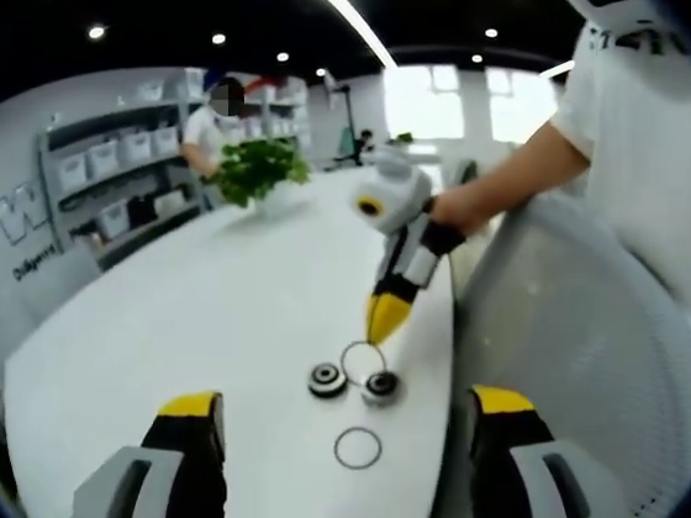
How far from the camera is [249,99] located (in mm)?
2836

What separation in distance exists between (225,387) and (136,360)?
0.205 metres

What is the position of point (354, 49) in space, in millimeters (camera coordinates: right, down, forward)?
(197, -3932, 3773)

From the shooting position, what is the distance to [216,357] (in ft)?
1.047

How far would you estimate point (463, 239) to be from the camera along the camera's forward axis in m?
0.291

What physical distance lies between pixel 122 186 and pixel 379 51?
4.055m

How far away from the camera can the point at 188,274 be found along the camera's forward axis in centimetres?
59.2

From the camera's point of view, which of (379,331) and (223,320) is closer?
(379,331)

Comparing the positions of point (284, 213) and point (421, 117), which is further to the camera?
point (421, 117)

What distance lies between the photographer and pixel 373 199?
25.8cm

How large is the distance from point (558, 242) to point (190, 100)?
2829mm

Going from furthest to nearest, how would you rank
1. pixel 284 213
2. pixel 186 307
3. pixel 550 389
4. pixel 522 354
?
pixel 284 213
pixel 186 307
pixel 522 354
pixel 550 389

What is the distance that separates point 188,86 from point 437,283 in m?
2.852

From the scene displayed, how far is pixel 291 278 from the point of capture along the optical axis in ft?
1.647

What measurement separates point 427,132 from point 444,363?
16.532 feet

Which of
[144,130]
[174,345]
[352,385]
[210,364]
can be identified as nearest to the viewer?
[352,385]

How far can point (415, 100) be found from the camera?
166.37 inches

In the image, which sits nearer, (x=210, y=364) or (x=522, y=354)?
(x=522, y=354)

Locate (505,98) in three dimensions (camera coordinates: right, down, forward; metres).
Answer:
(2.977, -3.049, 3.549)

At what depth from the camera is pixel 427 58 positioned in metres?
3.770

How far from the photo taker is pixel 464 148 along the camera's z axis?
4254 mm

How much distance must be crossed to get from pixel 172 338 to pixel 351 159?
6.677 feet

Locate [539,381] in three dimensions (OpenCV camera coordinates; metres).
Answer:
(0.168, 0.102, 0.161)
